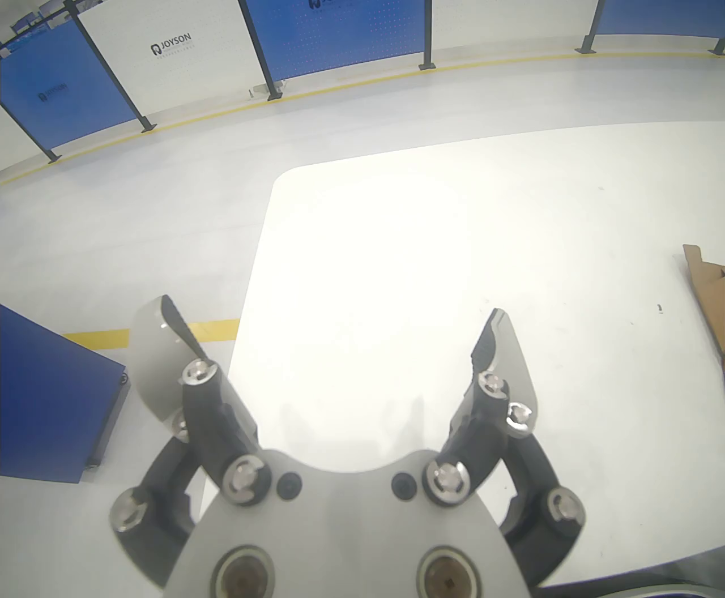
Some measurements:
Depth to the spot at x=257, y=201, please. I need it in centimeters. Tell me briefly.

169.1 centimeters.

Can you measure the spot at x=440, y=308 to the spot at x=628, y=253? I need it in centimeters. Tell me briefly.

Approximately 24.7 centimeters.

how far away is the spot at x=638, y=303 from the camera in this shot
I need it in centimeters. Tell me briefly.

The camera is 27.6 centimeters from the spot at x=638, y=303.

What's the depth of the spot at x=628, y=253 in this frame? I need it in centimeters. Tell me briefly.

It's roughly 31.2 centimeters from the lens.

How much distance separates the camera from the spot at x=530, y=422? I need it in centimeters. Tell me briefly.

The depth is 8.1 centimeters.

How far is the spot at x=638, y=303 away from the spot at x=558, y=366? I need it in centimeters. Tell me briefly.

The distance is about 12.9 centimeters.

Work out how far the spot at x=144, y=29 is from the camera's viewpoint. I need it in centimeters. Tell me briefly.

It's 209.8 centimeters away.

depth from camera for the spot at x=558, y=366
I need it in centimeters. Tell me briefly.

25.6 centimeters from the camera.

